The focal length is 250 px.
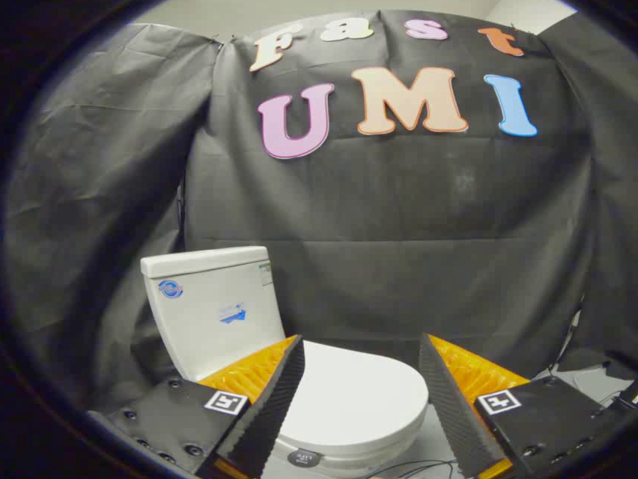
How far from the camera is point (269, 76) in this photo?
77.7 cm

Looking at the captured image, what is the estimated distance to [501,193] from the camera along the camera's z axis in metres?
0.583

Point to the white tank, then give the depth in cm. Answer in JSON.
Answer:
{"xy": [213, 307], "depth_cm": 52.9}

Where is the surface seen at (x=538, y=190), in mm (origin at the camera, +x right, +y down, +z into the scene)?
(689, -193, 538)

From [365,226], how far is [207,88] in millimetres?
1023

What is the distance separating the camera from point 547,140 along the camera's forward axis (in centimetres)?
48.8

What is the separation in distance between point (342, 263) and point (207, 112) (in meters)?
0.955

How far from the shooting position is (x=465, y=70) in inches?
21.21

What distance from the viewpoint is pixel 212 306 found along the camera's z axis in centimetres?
52.6

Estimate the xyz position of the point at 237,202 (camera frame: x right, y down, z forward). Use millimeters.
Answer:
(-306, -156, 864)

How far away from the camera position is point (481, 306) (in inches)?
24.37

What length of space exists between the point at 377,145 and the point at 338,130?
0.138m

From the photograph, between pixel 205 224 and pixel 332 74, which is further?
pixel 205 224

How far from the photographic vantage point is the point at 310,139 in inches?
29.41

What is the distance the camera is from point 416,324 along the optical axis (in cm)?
68.8

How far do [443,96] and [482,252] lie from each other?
0.589 m

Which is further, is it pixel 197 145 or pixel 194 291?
pixel 197 145
